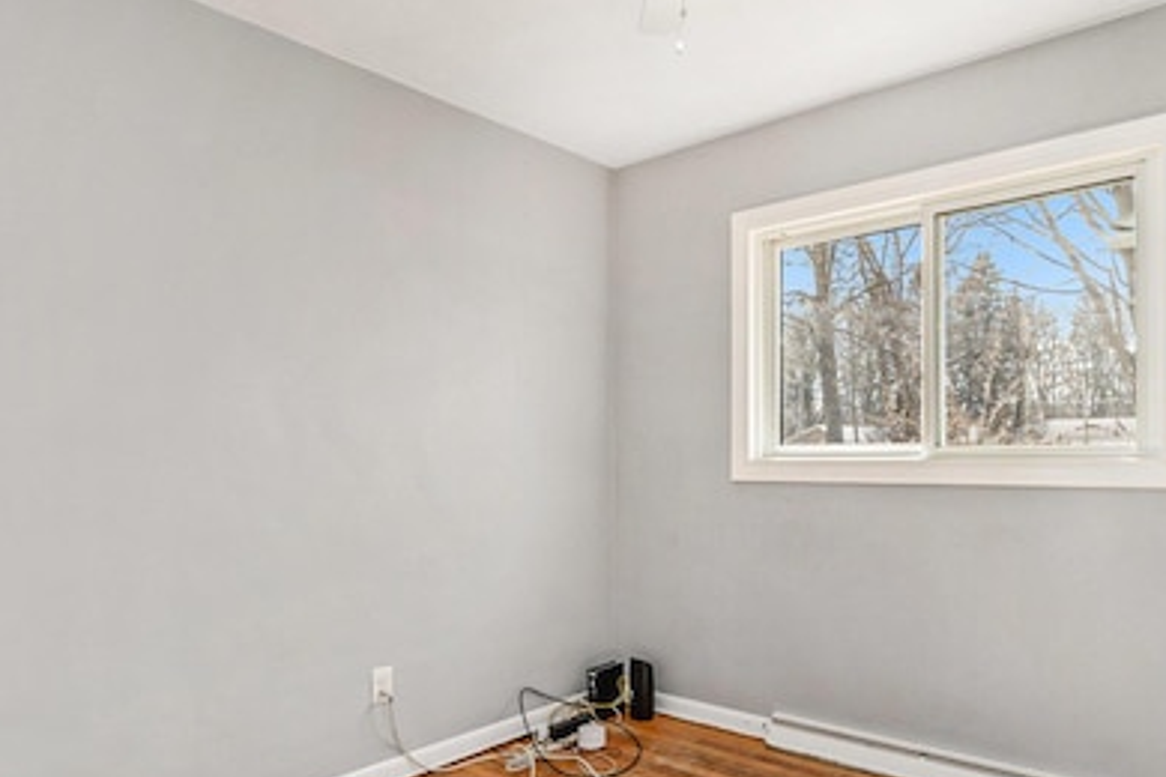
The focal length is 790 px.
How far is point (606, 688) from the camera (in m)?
3.344
